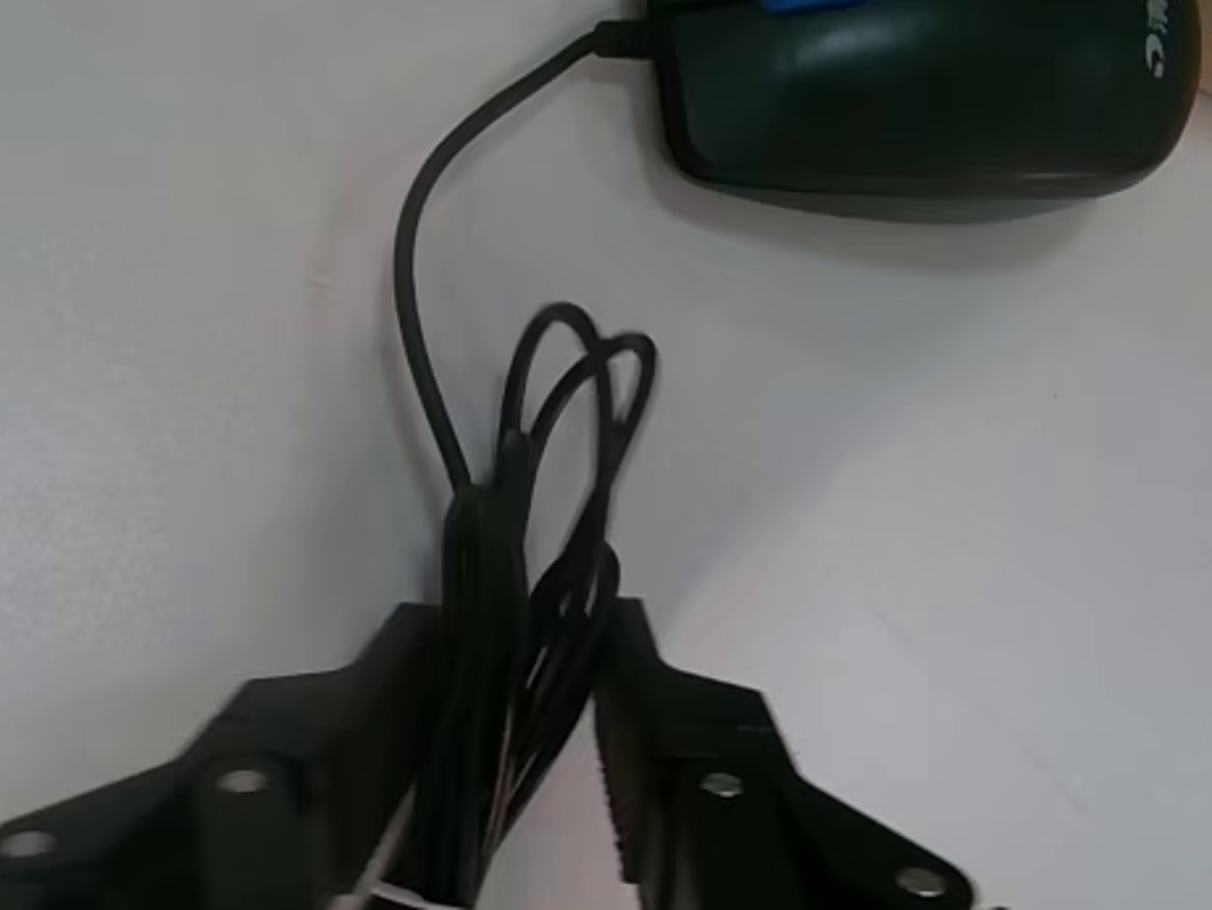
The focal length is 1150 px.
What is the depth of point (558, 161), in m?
0.19
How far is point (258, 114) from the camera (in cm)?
18.2
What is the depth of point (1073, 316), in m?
0.21
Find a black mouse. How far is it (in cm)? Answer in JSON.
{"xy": [897, 93], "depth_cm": 18.6}
